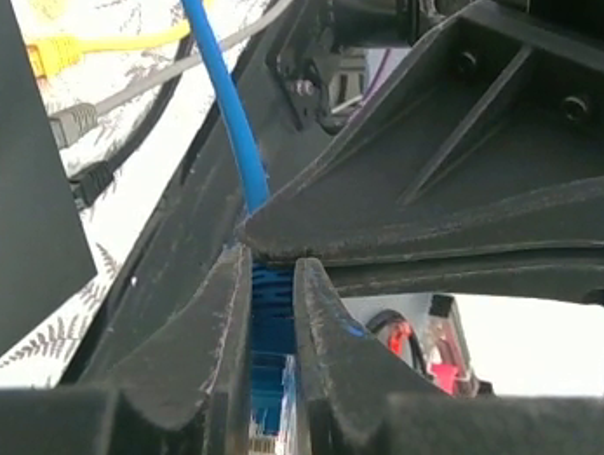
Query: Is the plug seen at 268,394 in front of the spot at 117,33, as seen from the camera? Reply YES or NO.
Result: YES
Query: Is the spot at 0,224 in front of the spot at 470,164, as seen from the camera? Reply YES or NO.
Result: NO
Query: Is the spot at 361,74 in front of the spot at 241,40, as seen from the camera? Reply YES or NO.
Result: NO
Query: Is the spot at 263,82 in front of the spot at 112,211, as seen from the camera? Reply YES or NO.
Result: NO
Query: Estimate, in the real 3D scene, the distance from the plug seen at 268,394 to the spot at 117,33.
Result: 8.7 in
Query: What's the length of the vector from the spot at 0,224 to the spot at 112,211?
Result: 3.5 in
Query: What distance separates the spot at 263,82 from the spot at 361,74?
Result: 5.6 in
